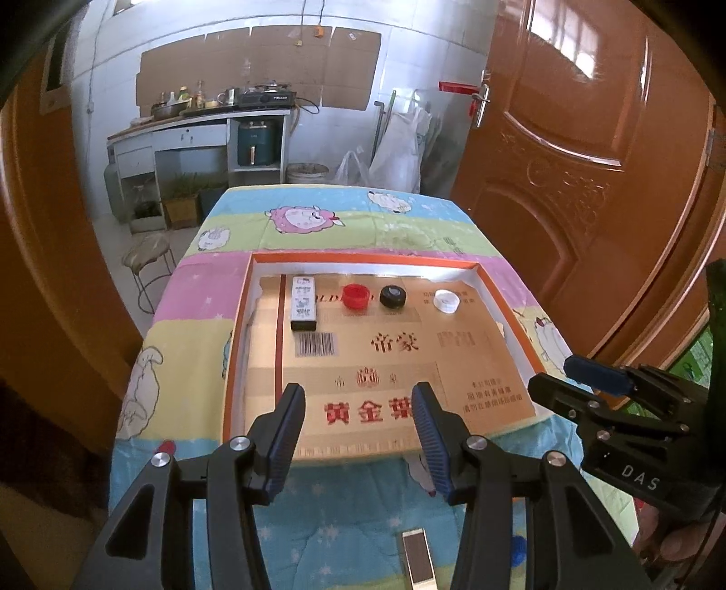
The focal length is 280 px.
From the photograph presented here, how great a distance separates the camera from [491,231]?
2.715 ft

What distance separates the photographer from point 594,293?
1.537 ft

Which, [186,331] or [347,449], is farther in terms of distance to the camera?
[186,331]

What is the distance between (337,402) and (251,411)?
7.3 centimetres

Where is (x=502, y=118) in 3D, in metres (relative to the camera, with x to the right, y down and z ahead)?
(0.471, -0.656, 0.655)

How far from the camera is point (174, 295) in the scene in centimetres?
27.6

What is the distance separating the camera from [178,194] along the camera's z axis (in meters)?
1.434

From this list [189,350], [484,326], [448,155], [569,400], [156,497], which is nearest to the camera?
[156,497]

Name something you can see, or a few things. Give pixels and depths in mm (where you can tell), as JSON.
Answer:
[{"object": "silver flat box", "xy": [419, 561]}, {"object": "red cap", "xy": [356, 296], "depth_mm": 304}, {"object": "white cap", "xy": [446, 301], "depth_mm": 316}, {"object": "black cap", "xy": [393, 296], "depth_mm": 308}, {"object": "stool", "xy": [148, 259], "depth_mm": 888}, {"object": "orange-rimmed shallow tray", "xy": [243, 314], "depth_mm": 253}]

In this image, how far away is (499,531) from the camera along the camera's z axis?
43 mm

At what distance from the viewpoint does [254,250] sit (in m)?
0.361

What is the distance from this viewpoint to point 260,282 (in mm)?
313

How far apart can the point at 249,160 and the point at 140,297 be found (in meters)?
1.002

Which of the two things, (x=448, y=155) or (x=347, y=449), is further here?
(x=448, y=155)

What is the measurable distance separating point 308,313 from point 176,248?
5.200 ft

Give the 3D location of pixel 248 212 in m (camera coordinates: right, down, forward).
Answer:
(-0.198, -0.185, 0.440)

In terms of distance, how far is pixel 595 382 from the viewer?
142mm

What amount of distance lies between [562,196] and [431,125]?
3.520ft
